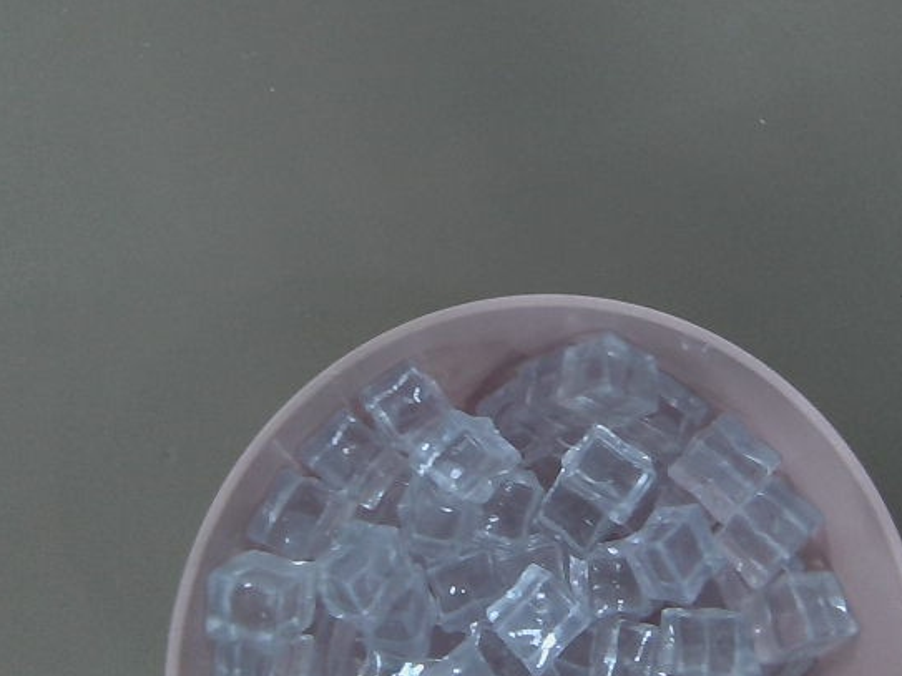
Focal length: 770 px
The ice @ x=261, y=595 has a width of 31 mm.
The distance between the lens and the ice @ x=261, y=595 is 227 mm.
